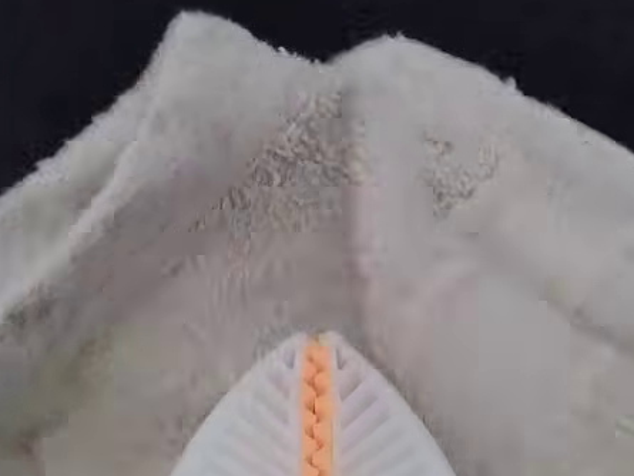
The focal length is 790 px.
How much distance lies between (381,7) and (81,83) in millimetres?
106

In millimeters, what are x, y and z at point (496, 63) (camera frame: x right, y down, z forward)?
(39, -37, 162)

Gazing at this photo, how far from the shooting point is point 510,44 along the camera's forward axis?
162mm

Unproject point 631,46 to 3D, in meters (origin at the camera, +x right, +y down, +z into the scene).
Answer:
(0.065, -0.040, 0.147)

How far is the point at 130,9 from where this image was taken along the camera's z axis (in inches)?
9.65

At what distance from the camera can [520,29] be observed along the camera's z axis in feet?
0.53

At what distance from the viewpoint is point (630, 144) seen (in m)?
0.14

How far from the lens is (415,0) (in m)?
0.18

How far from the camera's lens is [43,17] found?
277 millimetres

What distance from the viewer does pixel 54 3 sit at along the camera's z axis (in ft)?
0.91

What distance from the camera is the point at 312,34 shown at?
19.4 cm

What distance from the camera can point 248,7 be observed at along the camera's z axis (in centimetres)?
21.3

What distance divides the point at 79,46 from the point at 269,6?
8.0 cm

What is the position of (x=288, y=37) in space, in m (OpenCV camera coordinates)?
(-0.007, -0.052, 0.198)
